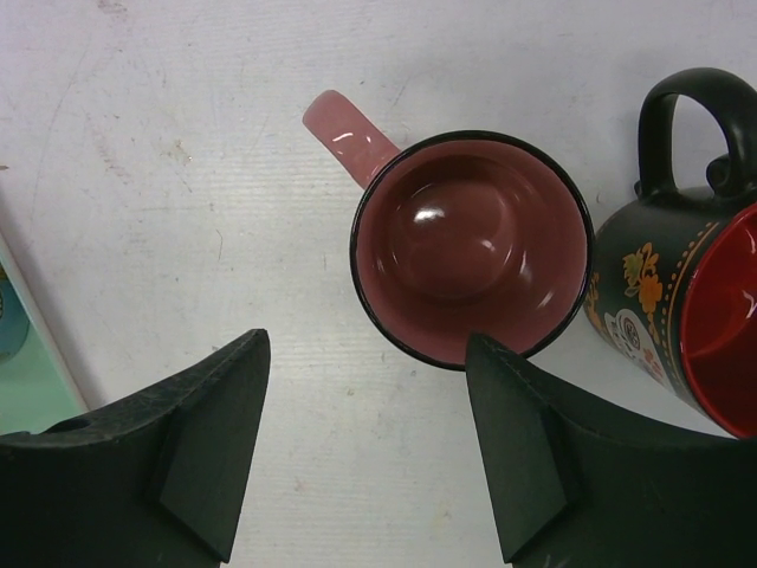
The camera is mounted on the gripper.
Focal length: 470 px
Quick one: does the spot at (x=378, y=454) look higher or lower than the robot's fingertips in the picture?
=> lower
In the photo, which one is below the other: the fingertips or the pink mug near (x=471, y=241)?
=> the fingertips
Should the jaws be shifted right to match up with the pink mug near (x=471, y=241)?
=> yep
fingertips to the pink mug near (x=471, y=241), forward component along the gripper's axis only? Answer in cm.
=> around 11.2 centimeters
